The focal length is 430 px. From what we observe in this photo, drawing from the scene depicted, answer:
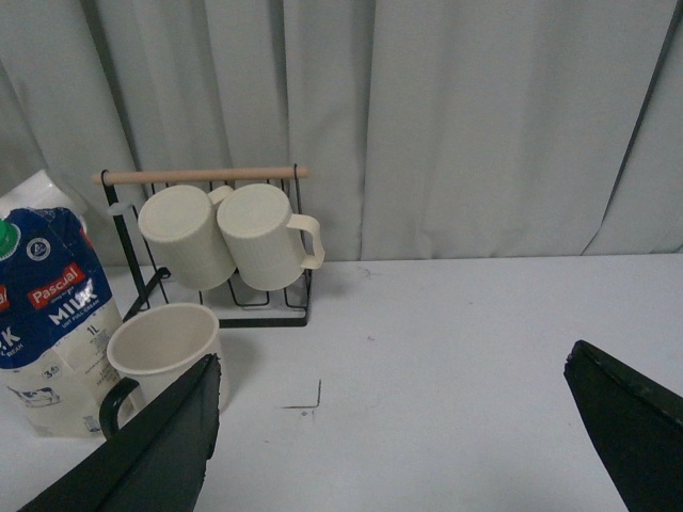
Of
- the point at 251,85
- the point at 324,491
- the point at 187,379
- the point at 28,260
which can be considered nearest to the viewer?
the point at 187,379

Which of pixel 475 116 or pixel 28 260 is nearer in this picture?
pixel 28 260

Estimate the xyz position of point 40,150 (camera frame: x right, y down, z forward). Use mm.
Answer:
(-374, -136, 520)

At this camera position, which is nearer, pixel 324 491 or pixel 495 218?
pixel 324 491

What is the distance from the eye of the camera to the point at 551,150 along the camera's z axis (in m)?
0.522

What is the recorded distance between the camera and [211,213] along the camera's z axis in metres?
0.427

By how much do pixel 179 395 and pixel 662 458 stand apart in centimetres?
8.9

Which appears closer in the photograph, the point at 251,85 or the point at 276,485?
the point at 276,485

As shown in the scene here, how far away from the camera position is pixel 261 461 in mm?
362

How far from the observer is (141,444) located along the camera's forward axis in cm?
7.1

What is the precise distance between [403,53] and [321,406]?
376 millimetres

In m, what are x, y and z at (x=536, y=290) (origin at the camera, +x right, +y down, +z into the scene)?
(0.259, 0.040, 0.566)

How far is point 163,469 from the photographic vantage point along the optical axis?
0.244 ft

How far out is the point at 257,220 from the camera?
0.419 meters

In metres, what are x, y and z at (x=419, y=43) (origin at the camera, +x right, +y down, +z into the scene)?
(0.082, -0.231, 0.447)

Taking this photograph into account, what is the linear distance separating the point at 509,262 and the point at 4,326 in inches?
23.15

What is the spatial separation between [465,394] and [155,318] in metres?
0.311

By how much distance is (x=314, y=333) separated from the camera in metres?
0.503

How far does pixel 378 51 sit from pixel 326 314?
1.005 ft

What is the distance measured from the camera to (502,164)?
21.08 inches

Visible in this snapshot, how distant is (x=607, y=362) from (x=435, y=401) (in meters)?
0.348

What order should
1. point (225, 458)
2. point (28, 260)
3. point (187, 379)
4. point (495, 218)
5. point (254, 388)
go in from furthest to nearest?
1. point (495, 218)
2. point (254, 388)
3. point (225, 458)
4. point (28, 260)
5. point (187, 379)

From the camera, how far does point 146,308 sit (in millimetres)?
536
